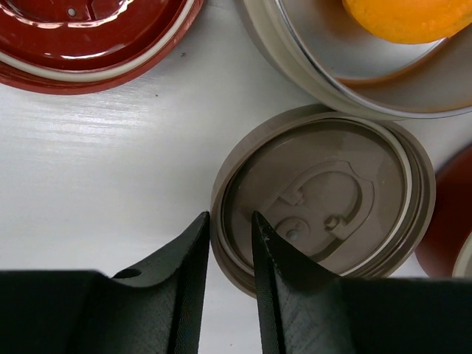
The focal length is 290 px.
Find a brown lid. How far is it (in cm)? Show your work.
Location: (333, 181)
Endpoints: (222, 194), (433, 193)
Apparent span = sqrt((433 - 222)^2 + (194 - 193)^2) = 211 px
Real span: about 10.7 cm
Depth = focal length * real span / apparent span = 290 * 10.7 / 211 = 14.7 cm
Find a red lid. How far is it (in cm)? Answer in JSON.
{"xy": [63, 47], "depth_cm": 10.6}
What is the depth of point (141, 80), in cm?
12.3
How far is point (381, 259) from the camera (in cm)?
16.5
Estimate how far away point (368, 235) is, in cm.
16.1
